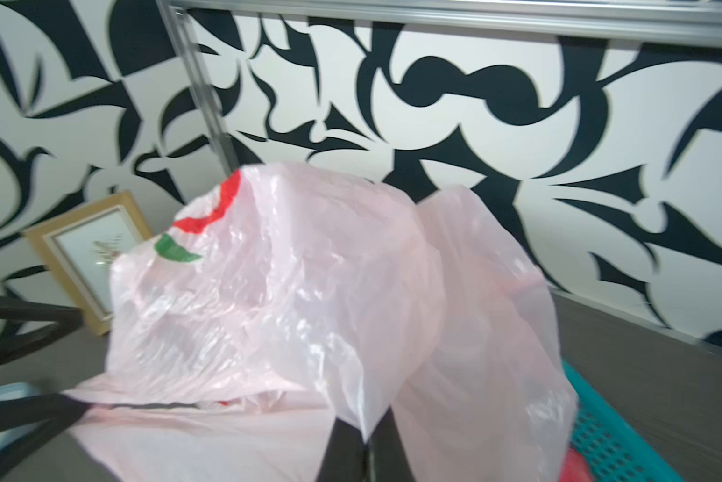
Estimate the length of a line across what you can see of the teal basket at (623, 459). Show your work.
Actual size: about 6.0 cm
Opposite edges: (587, 463), (627, 424)
Size in pixels = sqrt((627 - 587)^2 + (463 - 424)^2) = 56 px
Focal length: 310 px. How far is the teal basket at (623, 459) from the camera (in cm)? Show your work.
Depth = focal length * actual size / size in pixels = 310 * 6.0 / 56 = 33.2 cm
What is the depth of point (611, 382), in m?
0.45
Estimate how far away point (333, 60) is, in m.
0.56
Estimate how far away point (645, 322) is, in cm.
50.3
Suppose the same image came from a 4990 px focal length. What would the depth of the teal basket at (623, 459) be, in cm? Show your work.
Depth = focal length * actual size / size in pixels = 4990 * 6.0 / 56 = 534.6 cm
